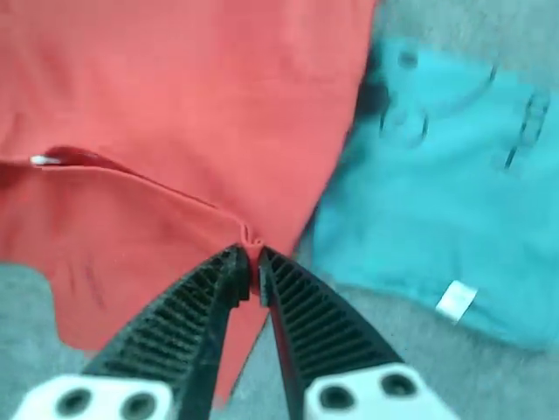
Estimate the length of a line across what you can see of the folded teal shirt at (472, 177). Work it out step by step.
Real size ≈ 13.9 cm
Opposite edges: (427, 305), (511, 70)
Size in the image = √((511 - 427)² + (305 - 70)²) = 250 px
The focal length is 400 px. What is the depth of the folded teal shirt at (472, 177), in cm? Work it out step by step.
Distance = focal length × real size / size in the image = 400 × 13.9 / 250 = 22.2 cm
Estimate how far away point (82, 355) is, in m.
0.23
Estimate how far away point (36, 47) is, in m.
0.21
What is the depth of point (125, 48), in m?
0.21
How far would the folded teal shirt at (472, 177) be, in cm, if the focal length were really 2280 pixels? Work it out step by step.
Distance = focal length × real size / size in the image = 2280 × 13.9 / 250 = 126.8 cm
